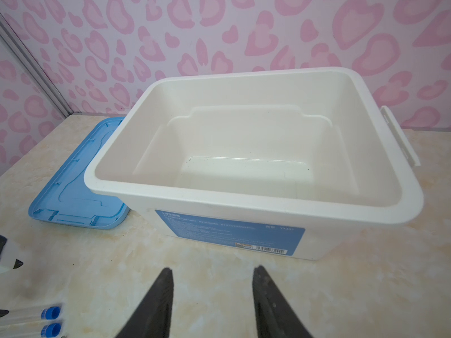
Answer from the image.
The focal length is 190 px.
Prompt: Assuming the blue cap near x=50, y=313 stays put, should the white bin near x=262, y=161 be carried down or up in the picture to reach it?
1: up 2: down
Response: 2

Prompt: In terms of the image's left and right, which way does the blue cap near x=50, y=313 go to reach the white bin near x=262, y=161?
1: right 2: left
Response: 1

Prompt: i'm wondering: would 20 centimeters forward take the fingertips past the white bin near x=262, y=161?
1: Yes 2: No
Response: 2

